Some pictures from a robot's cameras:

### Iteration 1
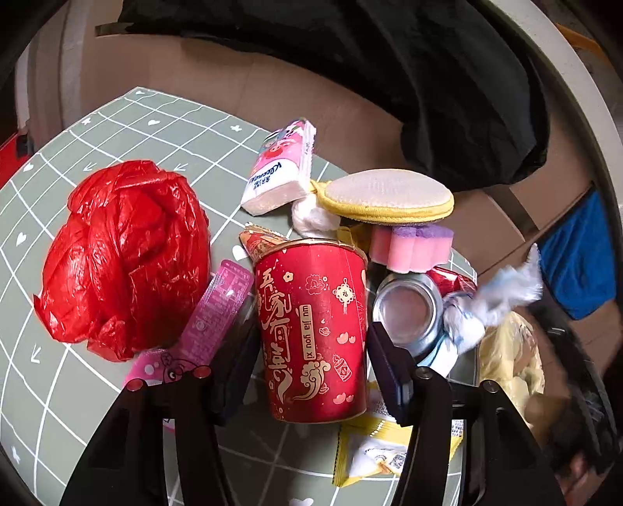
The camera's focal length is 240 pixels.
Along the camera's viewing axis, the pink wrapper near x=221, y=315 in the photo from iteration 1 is 10.9 centimetres out.
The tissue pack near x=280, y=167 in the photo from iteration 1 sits 16.7 centimetres from the camera.

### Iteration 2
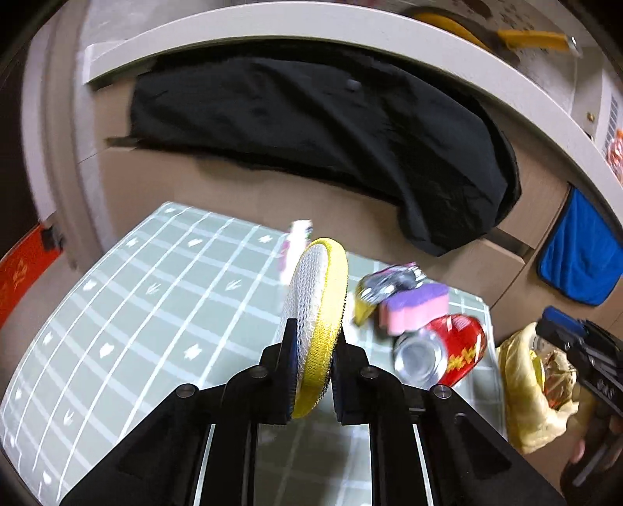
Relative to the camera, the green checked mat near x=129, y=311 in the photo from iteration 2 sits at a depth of 20.9 centimetres.

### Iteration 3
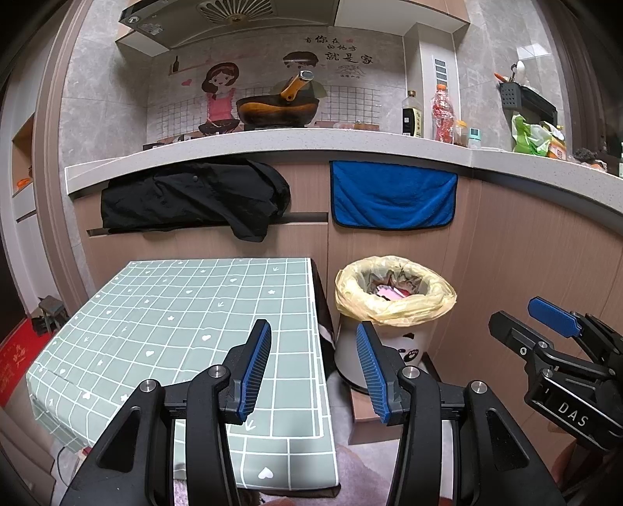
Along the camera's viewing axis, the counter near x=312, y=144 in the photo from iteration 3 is 50.8 centimetres out.
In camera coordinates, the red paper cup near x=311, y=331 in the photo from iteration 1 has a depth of 9.6 centimetres.
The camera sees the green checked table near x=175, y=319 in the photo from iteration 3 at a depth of 39.3 centimetres.
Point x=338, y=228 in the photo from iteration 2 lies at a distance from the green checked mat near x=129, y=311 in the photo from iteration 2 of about 29.9 centimetres.
